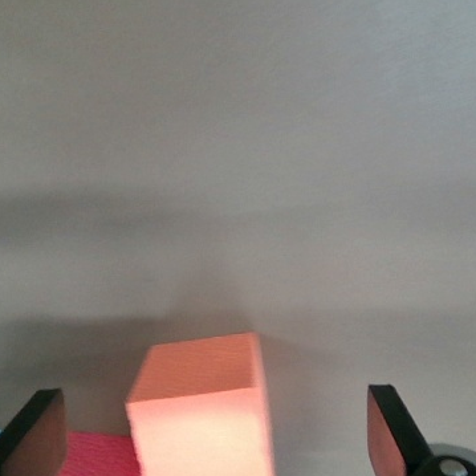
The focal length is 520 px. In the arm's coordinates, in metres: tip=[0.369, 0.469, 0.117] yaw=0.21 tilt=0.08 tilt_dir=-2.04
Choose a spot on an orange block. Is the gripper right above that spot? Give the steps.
Orange block: at (202, 419)
Where the gripper would land: (239, 281)
Error right in the image ~ -0.015 m
Error up in the image ~ -0.045 m
Image right, in the arm's axes = (cos(yaw), sin(yaw)) = (cos(0.21), sin(0.21)) = (0.978, 0.208)
Image up, in the arm's axes = (-sin(yaw), cos(yaw)) = (-0.208, 0.978)
Move = error right * image right + error up * image up = -0.015 * (0.978, 0.208) + (-0.045) * (-0.208, 0.978) = (-0.005, -0.047) m
Target = tip + move = (0.369, 0.469) + (-0.005, -0.047) = (0.364, 0.422) m
Distance to move = sqrt((-0.005)**2 + (-0.047)**2) = 0.047 m
Lined up (within 0.02 m)? 0.047 >= 0.02, so no
